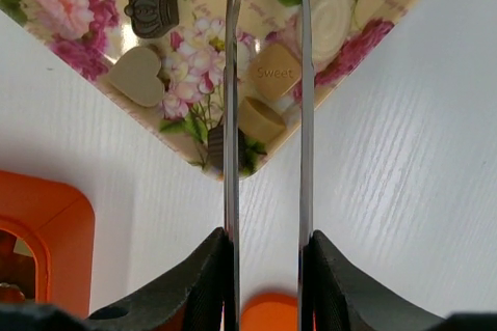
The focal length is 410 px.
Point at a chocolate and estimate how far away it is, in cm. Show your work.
Position in the image: (153, 11)
Opposite edges: (124, 10), (178, 10)
Size in the image = 178 − 124 = 54 px
Physical size ≈ 2.6 cm
Distance = focal length × physical size / size in the image = 410 × 2.6 / 54 = 19.7 cm
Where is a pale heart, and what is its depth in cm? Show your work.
Position in the image: (134, 72)
Opposite edges: (121, 58), (164, 92)
Size in the image = √((164 − 121)² + (92 − 58)²) = 55 px
Physical size ≈ 2.7 cm
Distance = focal length × physical size / size in the image = 410 × 2.7 / 55 = 20.1 cm
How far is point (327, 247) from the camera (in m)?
0.122
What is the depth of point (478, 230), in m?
0.249
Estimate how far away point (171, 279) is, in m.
0.095
